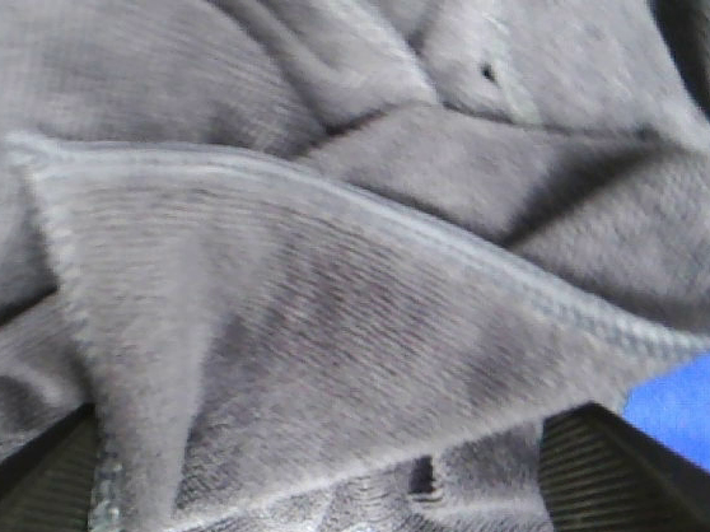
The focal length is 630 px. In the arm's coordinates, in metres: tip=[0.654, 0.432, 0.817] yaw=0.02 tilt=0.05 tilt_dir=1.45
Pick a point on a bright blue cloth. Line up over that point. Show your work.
Bright blue cloth: pixel (686, 406)
Spot straight below the gripper: (326, 443)
Error right in the picture ≈ 0.085 m
Error up in the picture ≈ -0.005 m, ignoring height (the point only appears above the landing spot because of the viewpoint)
Picture right, in the arm's axes = (cos(yaw), sin(yaw)) = (cos(0.02), sin(0.02)) = (1.000, 0.020)
Picture up, in the arm's axes = (-sin(yaw), cos(yaw)) = (-0.020, 1.000)
Move = error right · picture right + error up · picture up = 0.085 · (1.000, 0.020) + (-0.005) · (-0.020, 1.000) = (0.085, -0.003) m
Goal = tip + move = (0.654, 0.432) + (0.085, -0.003) = (0.739, 0.429) m
Length of the move = √(0.085² + (-0.003)²) = 0.085 m
Lined up to begin with (within 0.02 m)? 0.085 ≥ 0.02, so no
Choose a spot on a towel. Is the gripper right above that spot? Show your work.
Towel: pixel (304, 318)
Spot straight below the gripper: (326, 443)
Error right in the picture ≈ -0.004 m
Error up in the picture ≈ 0.028 m
Picture right, in the arm's axes = (cos(yaw), sin(yaw)) = (cos(0.02), sin(0.02)) = (1.000, 0.020)
Picture up, in the arm's axes = (-sin(yaw), cos(yaw)) = (-0.020, 1.000)
Move = error right · picture right + error up · picture up = -0.004 · (1.000, 0.020) + 0.028 · (-0.020, 1.000) = (-0.005, 0.028) m
Goal = tip + move = (0.654, 0.432) + (-0.005, 0.028) = (0.649, 0.460) m
Length of the move = √((-0.005)² + 0.028²) = 0.028 m
Lined up (within 0.02 m)? 0.028 ≥ 0.02, so no
